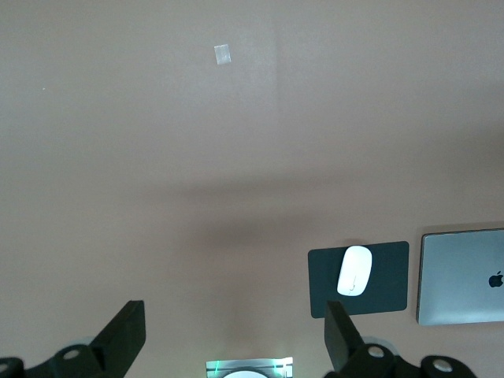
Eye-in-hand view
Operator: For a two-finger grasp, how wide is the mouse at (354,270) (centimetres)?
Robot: Approx. 6.0 centimetres
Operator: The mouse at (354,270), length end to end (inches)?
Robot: Approx. 4.3 inches
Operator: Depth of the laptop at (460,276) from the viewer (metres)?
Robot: Approx. 0.633 metres
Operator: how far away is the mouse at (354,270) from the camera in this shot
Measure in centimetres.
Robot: Approx. 61.7 centimetres
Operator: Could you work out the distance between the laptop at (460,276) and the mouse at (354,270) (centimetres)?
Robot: Approx. 22.9 centimetres
